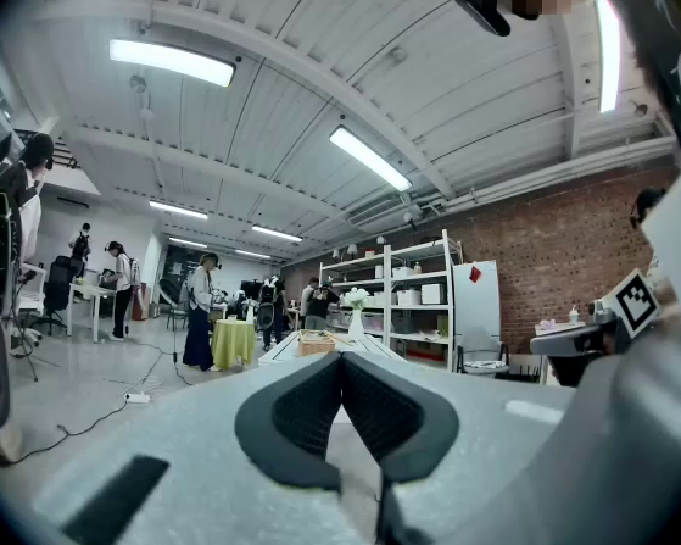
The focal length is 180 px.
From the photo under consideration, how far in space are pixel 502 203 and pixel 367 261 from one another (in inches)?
100.04

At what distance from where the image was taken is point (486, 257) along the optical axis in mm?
2366

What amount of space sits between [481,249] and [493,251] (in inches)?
7.64

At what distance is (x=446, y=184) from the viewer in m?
2.519

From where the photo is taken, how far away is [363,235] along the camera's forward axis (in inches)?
182.84

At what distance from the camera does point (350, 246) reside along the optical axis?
3864 millimetres

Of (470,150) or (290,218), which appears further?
(290,218)

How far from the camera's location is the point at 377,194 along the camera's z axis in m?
2.908

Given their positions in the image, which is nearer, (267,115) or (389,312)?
(267,115)

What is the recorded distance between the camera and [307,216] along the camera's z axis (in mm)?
4139

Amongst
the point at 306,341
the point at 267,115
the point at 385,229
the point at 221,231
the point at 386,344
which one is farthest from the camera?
the point at 221,231

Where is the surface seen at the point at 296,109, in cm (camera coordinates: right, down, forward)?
(-48.0, -176.9, 154.6)

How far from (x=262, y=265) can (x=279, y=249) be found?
0.829 m

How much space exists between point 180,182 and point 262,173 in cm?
178.3

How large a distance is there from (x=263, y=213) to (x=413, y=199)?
3.319m

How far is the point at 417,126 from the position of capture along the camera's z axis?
5.475 ft

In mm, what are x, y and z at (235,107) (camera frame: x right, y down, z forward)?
(-1181, -1825, 1438)

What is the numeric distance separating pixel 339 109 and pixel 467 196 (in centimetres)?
217.3

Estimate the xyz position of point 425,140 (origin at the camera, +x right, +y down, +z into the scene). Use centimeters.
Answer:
(107.2, -163.2, 185.6)

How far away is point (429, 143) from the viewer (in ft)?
6.190

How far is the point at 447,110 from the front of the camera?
54.39 inches

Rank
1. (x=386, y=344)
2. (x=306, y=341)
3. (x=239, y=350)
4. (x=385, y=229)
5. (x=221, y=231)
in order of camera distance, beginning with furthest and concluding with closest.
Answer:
(x=221, y=231) → (x=385, y=229) → (x=386, y=344) → (x=239, y=350) → (x=306, y=341)

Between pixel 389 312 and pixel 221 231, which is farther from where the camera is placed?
pixel 221 231
